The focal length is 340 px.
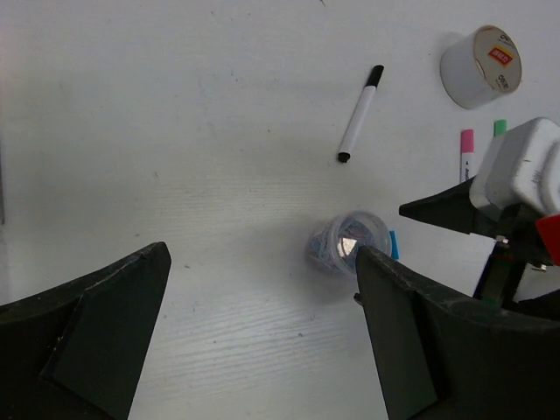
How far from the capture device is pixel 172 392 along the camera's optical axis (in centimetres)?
27.3

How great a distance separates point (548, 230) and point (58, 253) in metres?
0.29

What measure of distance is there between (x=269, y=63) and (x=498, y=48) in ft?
0.98

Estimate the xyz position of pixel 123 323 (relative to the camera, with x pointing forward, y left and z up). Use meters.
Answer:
(0.108, 0.048, -0.035)

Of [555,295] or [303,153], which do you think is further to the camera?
[303,153]

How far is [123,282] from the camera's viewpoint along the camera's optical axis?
0.354 feet

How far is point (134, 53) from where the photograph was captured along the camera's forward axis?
29.0cm

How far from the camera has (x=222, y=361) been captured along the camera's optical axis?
290 mm

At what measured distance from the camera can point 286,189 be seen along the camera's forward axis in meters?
0.33

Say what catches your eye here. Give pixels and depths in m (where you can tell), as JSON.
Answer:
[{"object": "black-capped marker", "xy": [360, 114], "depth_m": 0.358}, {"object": "tape roll", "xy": [481, 66]}]

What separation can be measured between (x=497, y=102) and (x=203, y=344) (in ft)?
1.55

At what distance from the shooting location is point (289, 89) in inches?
13.40

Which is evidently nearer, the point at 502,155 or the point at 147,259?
the point at 147,259

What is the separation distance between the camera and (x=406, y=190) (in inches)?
14.98

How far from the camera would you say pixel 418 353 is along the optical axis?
86 millimetres

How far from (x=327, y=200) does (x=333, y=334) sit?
130 millimetres

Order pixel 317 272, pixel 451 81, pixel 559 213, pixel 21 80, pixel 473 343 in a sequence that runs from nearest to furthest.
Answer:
pixel 473 343, pixel 559 213, pixel 21 80, pixel 317 272, pixel 451 81

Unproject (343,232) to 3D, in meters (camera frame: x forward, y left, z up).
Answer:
(0.304, -0.062, -0.017)
